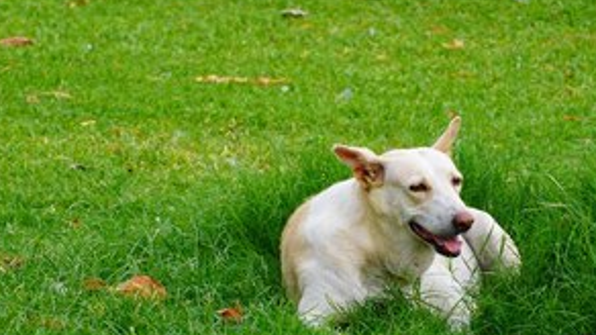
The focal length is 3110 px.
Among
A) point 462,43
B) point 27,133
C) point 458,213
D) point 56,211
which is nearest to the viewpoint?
point 458,213

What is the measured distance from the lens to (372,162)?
574 inches

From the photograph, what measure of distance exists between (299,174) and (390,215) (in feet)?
7.65

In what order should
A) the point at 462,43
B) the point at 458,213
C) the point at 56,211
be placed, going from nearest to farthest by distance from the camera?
the point at 458,213 < the point at 56,211 < the point at 462,43

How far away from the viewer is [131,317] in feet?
47.1

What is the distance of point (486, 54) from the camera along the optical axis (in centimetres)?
2558

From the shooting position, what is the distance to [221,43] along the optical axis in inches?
1032

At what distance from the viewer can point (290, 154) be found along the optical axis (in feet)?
66.8

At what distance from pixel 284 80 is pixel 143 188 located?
5.29 meters

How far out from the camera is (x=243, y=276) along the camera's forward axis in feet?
51.1

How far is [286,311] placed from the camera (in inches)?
570

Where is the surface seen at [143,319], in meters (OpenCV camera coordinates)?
(-0.71, 0.70, 14.29)

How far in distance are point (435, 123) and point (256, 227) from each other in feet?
18.1

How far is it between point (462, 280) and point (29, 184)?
14.9 ft

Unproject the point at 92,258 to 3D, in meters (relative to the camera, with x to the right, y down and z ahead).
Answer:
(-1.05, 0.47, 15.96)

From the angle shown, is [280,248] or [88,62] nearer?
[280,248]

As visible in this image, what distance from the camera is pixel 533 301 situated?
1445 centimetres

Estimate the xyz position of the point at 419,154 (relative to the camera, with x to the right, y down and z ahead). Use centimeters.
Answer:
(57, -6, 1469)

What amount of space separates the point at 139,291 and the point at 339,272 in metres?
0.98

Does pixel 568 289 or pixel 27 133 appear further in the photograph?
pixel 27 133

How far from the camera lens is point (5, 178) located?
63.8 ft

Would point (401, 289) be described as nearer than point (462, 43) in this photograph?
Yes

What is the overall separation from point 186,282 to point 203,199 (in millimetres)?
2708
